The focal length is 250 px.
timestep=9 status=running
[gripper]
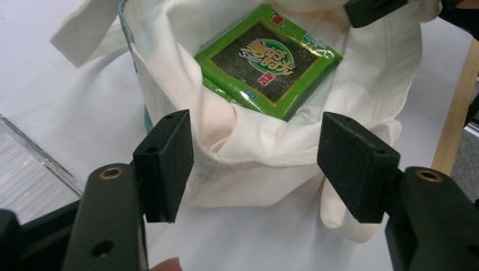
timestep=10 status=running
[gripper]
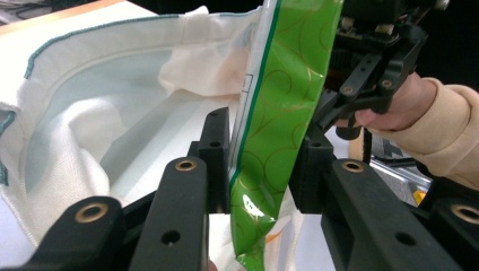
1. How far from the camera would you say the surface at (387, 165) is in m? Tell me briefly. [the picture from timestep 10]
Maybe 1.196 metres.
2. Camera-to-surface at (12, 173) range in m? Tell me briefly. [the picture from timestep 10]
Its depth is about 0.113 metres.
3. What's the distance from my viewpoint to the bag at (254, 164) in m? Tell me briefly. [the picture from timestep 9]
I'd say 0.146 metres.
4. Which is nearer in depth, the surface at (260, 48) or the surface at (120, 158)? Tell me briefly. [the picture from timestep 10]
Going with the surface at (260, 48).
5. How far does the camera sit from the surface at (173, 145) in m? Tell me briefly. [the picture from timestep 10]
I'd estimate 0.281 metres.
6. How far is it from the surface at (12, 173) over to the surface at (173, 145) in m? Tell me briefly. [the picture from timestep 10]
Best guess: 0.171 metres.
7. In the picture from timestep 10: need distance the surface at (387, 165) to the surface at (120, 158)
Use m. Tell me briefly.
Approximately 1.280 metres.
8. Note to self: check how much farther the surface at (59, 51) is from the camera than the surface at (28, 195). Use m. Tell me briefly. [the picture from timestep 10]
0.036 metres behind.
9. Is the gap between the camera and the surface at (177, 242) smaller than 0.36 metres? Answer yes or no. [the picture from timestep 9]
yes
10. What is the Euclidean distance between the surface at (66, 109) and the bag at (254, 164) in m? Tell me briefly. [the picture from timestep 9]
Around 0.184 metres.
